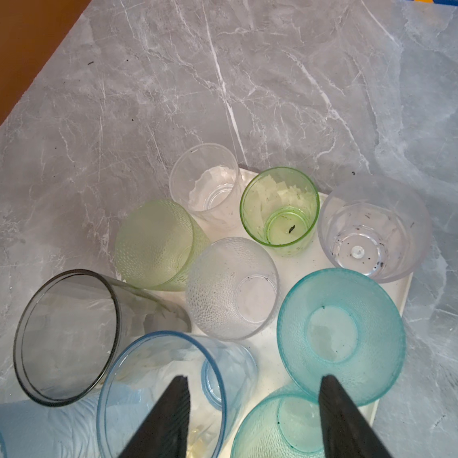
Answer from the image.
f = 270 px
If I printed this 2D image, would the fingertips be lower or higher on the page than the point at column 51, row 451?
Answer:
higher
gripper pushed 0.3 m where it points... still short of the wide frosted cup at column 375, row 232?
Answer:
no
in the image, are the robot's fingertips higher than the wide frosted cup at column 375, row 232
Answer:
no
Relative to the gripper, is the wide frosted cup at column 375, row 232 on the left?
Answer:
no
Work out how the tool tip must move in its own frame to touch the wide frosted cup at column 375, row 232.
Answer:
right 0.127 m, down 0.042 m, forward 0.196 m
